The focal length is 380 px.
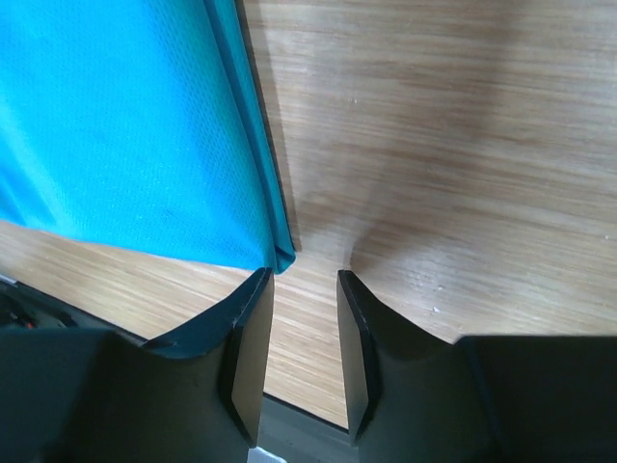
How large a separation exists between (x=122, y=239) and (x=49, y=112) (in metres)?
0.061

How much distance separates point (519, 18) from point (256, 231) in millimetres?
102

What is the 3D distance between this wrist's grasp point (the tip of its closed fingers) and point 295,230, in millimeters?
19

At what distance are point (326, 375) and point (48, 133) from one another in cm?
18.2

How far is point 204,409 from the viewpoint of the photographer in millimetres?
61

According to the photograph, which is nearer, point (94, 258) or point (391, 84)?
point (391, 84)

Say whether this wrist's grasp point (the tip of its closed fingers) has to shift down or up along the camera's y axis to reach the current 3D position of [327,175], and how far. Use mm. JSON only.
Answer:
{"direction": "up", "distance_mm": 37}

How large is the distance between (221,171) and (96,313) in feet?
0.882

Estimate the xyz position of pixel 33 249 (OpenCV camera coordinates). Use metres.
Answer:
(-0.220, 0.014, 0.297)

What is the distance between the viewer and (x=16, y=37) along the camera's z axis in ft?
0.432

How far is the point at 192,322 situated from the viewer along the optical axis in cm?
8.8

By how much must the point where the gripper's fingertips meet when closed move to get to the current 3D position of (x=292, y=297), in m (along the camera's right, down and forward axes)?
(-0.006, 0.014, 0.033)

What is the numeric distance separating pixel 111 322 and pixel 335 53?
31.6cm

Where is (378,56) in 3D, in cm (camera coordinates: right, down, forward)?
(1.8, -4.5, 9.7)

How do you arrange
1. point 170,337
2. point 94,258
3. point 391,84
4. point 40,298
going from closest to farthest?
point 170,337 → point 391,84 → point 94,258 → point 40,298

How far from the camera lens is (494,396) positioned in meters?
0.032

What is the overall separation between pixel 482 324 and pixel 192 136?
0.406 feet

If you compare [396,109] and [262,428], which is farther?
[262,428]

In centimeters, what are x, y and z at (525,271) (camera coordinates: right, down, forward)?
(6.8, 1.3, 11.8)

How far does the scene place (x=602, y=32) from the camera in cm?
7.6

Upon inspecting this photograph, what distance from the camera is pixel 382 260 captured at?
0.464ft

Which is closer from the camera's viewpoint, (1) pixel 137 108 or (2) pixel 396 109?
(2) pixel 396 109

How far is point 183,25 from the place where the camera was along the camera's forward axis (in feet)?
0.342

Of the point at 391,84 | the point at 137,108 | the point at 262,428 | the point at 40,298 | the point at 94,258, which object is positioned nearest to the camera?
the point at 391,84

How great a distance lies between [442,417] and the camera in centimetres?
4.2

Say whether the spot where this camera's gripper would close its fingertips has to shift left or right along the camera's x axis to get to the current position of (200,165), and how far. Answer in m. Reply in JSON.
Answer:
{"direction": "left", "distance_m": 0.036}

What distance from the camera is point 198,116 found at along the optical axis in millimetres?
120
